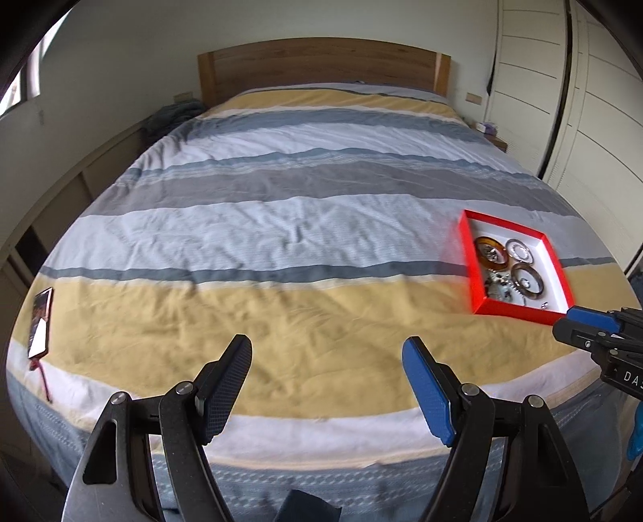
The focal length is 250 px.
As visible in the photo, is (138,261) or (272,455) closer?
(272,455)

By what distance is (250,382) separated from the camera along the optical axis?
23.1cm

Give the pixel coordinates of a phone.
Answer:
[40,322]

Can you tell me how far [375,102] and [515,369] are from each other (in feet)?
4.76

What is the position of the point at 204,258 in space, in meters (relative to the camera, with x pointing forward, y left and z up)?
(0.342, 0.185, 0.022)

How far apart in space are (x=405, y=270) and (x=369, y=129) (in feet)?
2.38

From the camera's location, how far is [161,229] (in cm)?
38.5

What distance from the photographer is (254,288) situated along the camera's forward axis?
0.31 metres

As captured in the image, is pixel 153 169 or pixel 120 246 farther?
pixel 153 169

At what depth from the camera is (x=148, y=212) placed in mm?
423

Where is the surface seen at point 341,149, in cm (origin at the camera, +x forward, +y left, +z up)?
(62.7, -4.0, 34.4)

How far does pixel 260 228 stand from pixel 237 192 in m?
0.15

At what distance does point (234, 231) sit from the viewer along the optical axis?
0.39m

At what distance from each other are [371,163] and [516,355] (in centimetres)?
51.2

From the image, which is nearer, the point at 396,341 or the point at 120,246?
the point at 396,341

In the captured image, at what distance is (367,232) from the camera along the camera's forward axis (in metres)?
0.38

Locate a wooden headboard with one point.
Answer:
(321, 63)

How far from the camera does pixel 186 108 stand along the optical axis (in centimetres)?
127.7

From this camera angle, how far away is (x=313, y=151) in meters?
0.62
